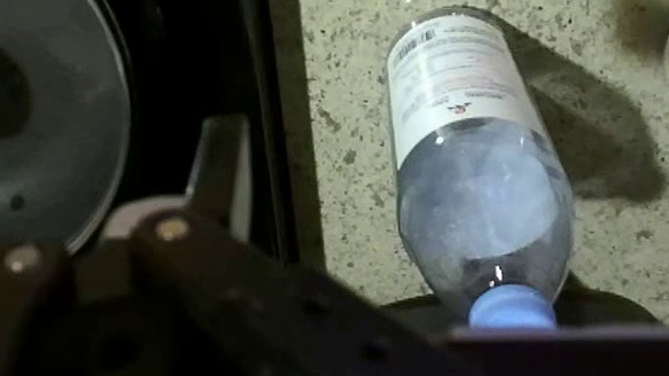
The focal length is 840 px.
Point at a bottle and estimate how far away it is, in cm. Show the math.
Pixel: (484, 196)
Opposite edges: (397, 174), (558, 162)
Apparent size = √((558 - 397)² + (174 - 162)²) = 161 px
True size ≈ 7.2 cm
Depth = focal length × true size / apparent size = 840 × 7.2 / 161 = 37.6 cm
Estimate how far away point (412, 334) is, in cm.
8.8
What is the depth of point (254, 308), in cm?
9.2
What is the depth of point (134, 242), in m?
0.113
